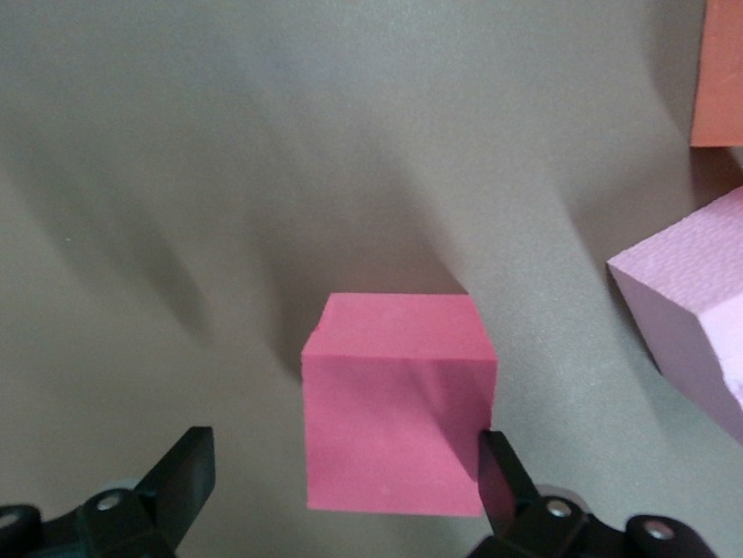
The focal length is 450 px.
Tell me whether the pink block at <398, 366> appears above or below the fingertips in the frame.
above

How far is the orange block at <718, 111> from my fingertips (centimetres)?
17.7

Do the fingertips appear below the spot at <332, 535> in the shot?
no

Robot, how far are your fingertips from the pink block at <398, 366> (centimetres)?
4.9

